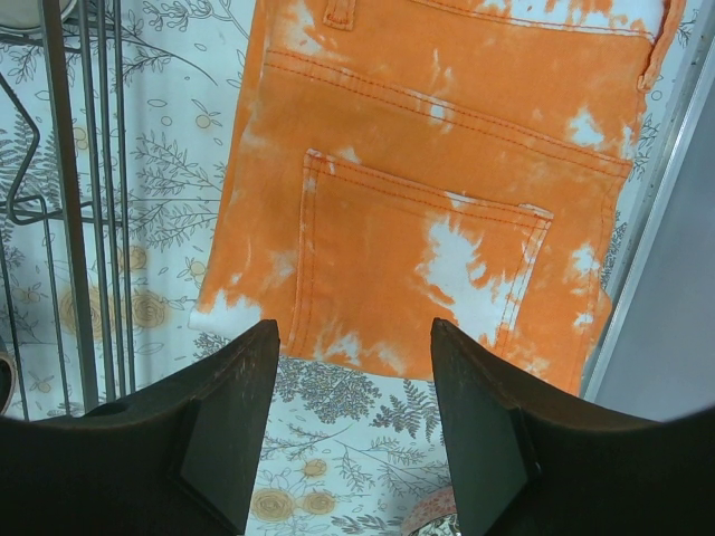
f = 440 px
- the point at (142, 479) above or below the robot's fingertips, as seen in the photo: below
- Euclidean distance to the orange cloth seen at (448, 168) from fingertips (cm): 13.4
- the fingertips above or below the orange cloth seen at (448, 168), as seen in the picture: below
